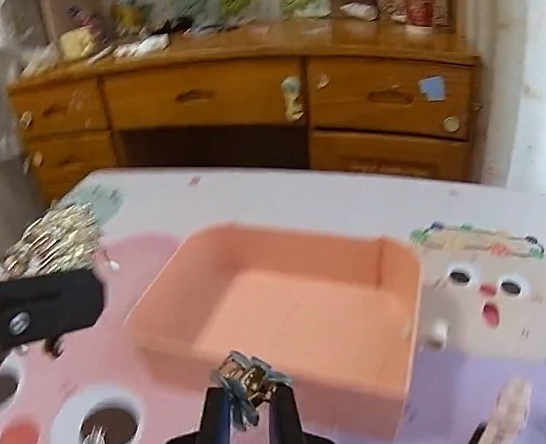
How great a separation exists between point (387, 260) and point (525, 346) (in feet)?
0.399

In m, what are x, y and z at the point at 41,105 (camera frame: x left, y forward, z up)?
(0.614, 1.050, 0.334)

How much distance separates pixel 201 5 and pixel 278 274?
1265 mm

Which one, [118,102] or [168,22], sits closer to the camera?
[118,102]

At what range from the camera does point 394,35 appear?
3.046 ft

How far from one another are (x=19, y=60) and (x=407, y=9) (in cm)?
108.0

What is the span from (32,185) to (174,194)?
102.0cm

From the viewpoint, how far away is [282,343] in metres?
0.294

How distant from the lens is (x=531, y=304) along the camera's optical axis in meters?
0.303

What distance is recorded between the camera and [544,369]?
25.1 centimetres

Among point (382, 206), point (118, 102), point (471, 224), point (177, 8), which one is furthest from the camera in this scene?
point (177, 8)

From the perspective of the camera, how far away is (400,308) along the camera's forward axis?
30.6 centimetres

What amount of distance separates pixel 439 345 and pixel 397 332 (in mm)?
41

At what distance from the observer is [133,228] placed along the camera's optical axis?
443 millimetres

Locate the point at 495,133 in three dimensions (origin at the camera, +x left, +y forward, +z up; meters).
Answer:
(-0.361, 0.646, 0.154)

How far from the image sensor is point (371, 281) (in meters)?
0.329

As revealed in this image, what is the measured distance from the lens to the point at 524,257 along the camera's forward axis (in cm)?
35.2

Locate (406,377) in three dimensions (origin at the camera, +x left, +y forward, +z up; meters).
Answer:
(-0.069, 0.206, -0.077)

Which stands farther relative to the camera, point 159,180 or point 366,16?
point 366,16

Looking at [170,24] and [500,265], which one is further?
[170,24]

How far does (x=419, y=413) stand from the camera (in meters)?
0.238

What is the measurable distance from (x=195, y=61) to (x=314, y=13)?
22.25 inches

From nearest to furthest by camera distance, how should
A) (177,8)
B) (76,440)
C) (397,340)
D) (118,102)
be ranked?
(76,440)
(397,340)
(118,102)
(177,8)
